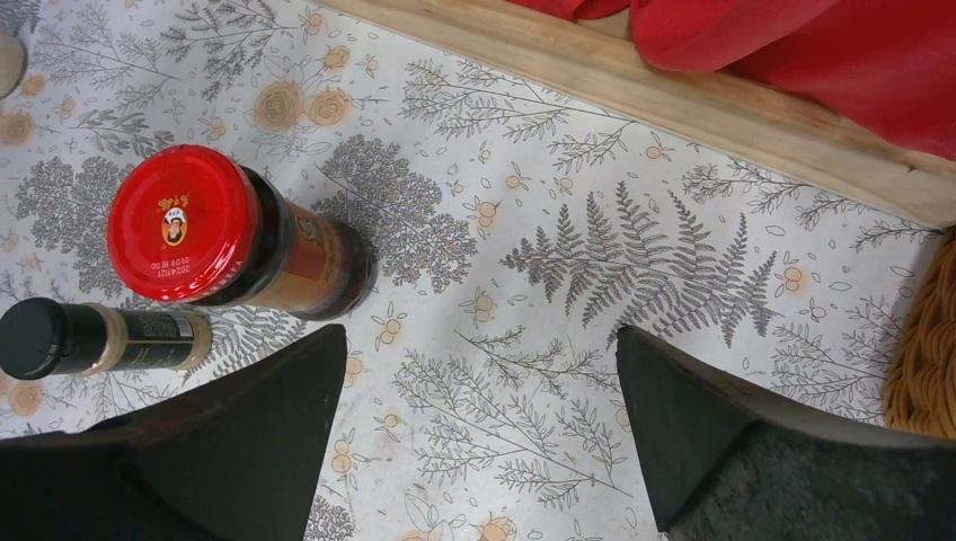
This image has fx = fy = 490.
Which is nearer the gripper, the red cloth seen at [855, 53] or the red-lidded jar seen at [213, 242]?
red-lidded jar
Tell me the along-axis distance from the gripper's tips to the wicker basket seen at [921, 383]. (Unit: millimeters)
26
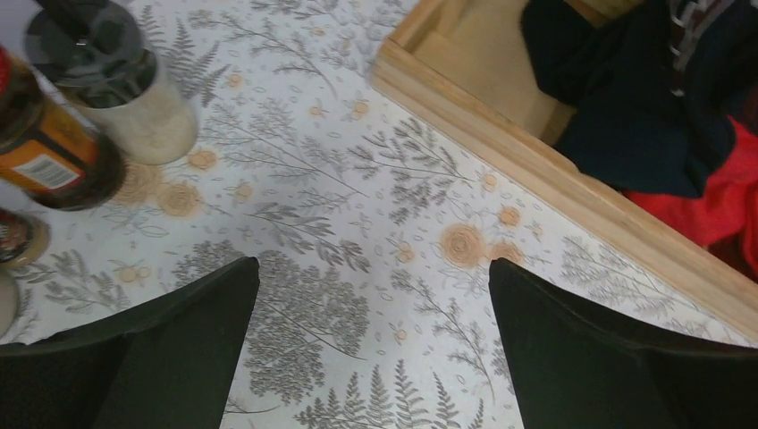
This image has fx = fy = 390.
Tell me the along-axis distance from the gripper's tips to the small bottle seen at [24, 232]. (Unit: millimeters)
80
